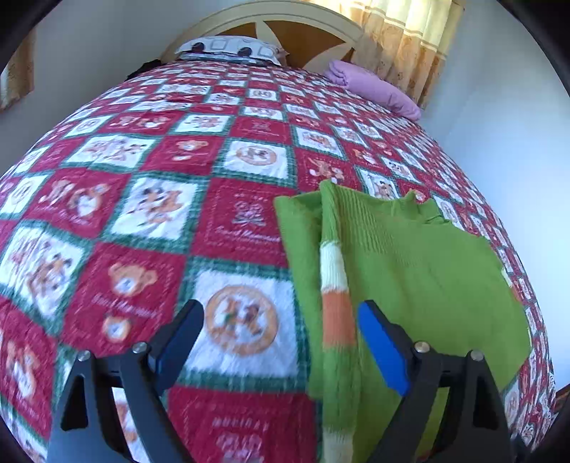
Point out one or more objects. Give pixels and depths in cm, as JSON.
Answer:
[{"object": "quilted bed", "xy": [149, 213], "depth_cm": 17.5}]

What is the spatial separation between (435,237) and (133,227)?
0.35 m

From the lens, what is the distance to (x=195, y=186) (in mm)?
206

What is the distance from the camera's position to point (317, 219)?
0.577ft

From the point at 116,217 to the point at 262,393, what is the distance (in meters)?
0.19

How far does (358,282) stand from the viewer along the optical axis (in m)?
0.16

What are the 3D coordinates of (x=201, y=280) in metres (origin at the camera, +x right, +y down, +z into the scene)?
(-0.056, 0.028, 0.151)

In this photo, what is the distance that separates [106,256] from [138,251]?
3.1cm

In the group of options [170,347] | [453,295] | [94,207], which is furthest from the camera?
[453,295]

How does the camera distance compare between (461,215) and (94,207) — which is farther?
(461,215)

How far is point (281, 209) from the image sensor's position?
0.18 m

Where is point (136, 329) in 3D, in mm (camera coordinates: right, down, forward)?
(-95, 58, 116)

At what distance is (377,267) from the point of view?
17.1cm

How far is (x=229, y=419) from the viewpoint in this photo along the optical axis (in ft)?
0.32

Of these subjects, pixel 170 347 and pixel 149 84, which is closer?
pixel 170 347

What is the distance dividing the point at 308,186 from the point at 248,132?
13.9cm

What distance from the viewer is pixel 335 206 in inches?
7.31

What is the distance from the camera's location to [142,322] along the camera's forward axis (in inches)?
4.74
